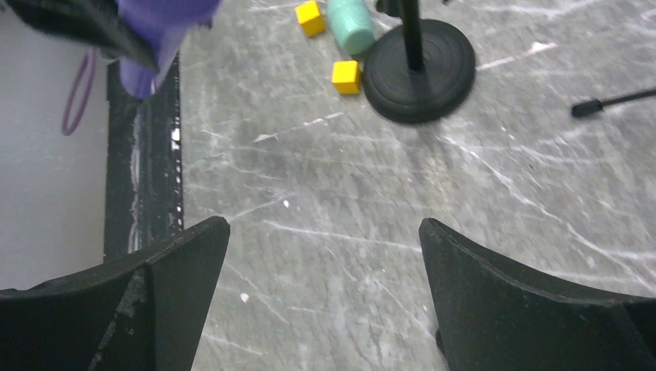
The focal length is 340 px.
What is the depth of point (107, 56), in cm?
51.4
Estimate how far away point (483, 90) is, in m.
0.33
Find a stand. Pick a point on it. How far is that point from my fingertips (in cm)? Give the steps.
Where the fingertips would meet: at (321, 226), depth ≈ 14.9 cm
Stand: at (418, 81), depth ≈ 33.4 cm
Forward = object depth − fingertip depth = 33.4 − 14.9 = 18.5 cm
Right of the fingertips ≈ 8.9 cm
Down from the fingertips ≈ -12.1 cm
Total distance = √(forward² + right² + down²) = √(18.5² + 8.9² + (-12.1)²) = 23.8 cm
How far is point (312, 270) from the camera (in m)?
0.33
